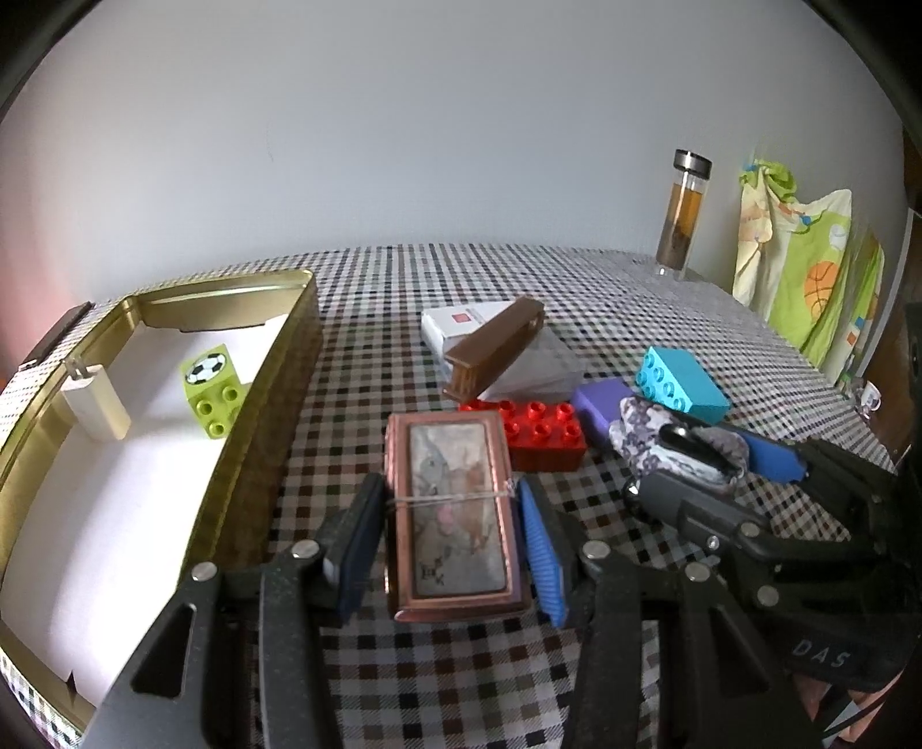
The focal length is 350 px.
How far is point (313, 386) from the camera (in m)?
0.209
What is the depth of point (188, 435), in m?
0.160
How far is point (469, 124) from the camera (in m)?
0.359
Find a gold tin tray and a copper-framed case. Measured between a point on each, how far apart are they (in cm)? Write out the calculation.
Gold tin tray: pixel (238, 503), depth ≈ 10.5 cm
Copper-framed case: pixel (411, 534), depth ≈ 10.0 cm
Difference in the image plane ≈ 6.4 cm
Depth difference = 10.5 − 10.0 = 0.5 cm
Total distance = √(difference in the image plane² + depth difference²) = √(6.4² + 0.5²) = 6.4 cm
